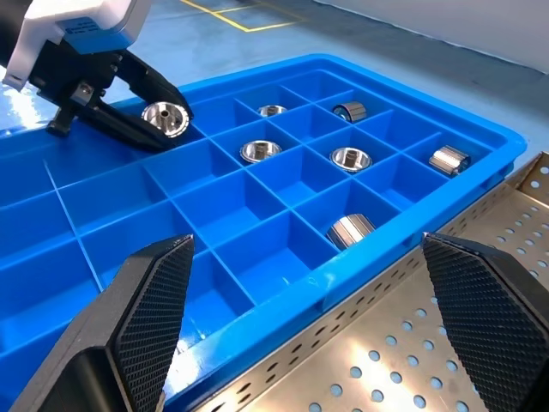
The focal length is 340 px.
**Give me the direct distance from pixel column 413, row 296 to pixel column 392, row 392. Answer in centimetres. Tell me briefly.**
Estimated: 6.3 centimeters.

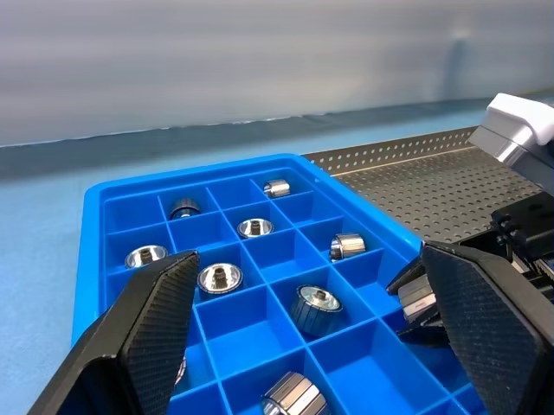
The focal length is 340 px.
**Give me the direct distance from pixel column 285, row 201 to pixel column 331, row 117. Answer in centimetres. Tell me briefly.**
Estimated: 45.0 centimeters.

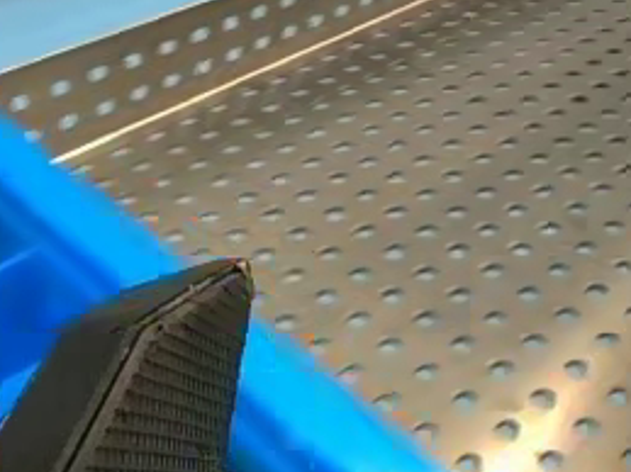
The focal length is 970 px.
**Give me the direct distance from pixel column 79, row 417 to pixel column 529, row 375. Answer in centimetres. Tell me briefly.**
Estimated: 19.9 centimeters.

